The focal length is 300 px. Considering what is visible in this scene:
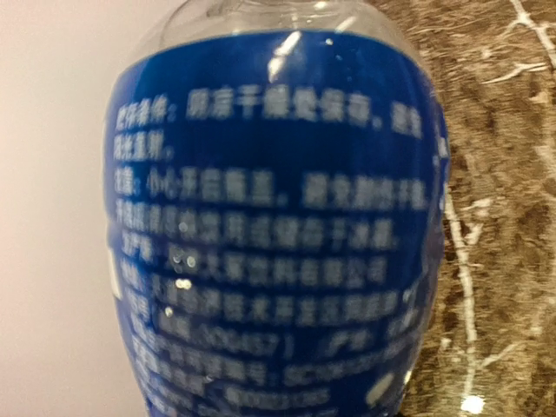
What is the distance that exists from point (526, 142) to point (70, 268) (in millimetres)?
673

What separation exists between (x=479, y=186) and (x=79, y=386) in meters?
0.712

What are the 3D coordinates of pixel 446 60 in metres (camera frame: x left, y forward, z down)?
(-0.196, 0.262, -0.166)

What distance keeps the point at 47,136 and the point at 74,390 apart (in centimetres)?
49.8

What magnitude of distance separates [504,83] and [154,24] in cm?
69.7

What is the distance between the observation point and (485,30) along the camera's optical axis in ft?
0.738

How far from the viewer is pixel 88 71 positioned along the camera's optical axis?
0.487m

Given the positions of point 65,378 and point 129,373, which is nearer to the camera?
point 65,378

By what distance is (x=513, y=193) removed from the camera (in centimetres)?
19.3

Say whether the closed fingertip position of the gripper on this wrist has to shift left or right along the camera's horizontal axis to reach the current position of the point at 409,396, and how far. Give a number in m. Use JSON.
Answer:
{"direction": "right", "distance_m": 0.127}

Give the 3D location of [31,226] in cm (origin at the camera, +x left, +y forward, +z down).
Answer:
(43.2, 41.8, 3.0)

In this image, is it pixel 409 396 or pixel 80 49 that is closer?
pixel 409 396

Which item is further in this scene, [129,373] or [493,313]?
[129,373]

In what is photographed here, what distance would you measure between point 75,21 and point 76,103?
8.07 inches

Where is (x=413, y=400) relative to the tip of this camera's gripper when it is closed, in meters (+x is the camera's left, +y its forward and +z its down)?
(-0.129, 0.123, 0.122)

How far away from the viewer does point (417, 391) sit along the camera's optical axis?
8.47 inches

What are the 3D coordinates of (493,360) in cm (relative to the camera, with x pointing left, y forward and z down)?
(-18.0, 17.2, 12.2)

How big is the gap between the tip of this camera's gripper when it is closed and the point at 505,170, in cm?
24.6

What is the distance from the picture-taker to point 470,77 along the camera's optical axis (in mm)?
239

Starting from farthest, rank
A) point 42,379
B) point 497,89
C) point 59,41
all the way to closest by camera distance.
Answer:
point 59,41
point 42,379
point 497,89

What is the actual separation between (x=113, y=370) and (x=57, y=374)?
0.119m

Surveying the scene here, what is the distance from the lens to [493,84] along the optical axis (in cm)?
21.7

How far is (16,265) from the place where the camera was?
0.393 metres

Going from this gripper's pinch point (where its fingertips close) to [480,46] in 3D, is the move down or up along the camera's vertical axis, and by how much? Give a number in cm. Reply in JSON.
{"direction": "up", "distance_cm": 22.8}

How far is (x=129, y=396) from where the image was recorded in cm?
49.6

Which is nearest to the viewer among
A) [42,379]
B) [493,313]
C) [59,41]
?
[493,313]

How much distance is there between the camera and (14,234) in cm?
39.5
